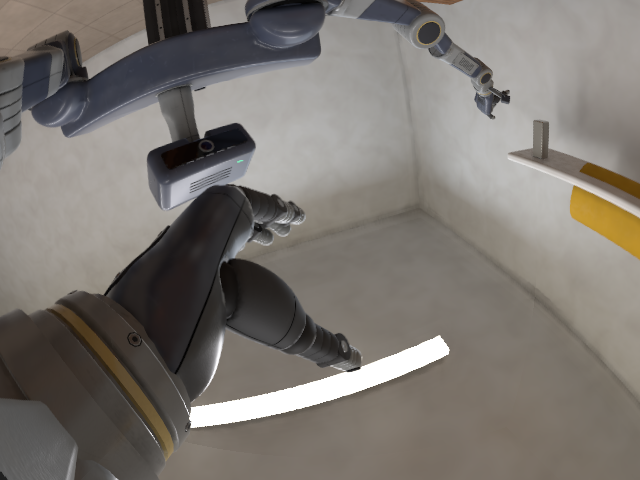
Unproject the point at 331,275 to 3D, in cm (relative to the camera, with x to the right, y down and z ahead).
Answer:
(13.7, 42.3, 328.1)

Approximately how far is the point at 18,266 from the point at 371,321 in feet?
20.676

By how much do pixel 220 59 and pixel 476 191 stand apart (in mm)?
3101

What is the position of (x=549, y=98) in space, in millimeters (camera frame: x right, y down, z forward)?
(1746, -1076, 1393)

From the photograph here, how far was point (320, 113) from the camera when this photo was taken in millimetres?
3338

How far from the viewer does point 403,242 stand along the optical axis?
11.654 feet

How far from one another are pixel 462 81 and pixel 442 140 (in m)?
0.889

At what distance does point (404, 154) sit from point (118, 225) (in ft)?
14.379

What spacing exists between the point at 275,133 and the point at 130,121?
6.501ft

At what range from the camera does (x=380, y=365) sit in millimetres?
1946

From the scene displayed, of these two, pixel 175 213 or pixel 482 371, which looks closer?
pixel 482 371

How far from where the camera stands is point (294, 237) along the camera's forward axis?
4064 millimetres

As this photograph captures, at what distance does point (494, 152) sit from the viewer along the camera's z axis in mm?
2267

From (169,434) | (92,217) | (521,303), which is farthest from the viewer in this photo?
(92,217)

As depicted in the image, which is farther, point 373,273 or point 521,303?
point 373,273

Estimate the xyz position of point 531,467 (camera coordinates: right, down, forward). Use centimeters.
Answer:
(135.4, 145.6, 95.7)

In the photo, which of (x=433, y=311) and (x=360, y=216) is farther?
(x=360, y=216)

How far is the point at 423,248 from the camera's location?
3335 mm

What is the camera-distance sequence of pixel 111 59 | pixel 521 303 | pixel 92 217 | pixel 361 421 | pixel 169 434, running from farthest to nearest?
pixel 92 217 → pixel 111 59 → pixel 521 303 → pixel 361 421 → pixel 169 434

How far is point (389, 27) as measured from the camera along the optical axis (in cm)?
292.4

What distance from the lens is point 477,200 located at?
2790 millimetres

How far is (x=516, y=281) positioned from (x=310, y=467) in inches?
102.91

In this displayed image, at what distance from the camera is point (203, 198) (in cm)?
11.7
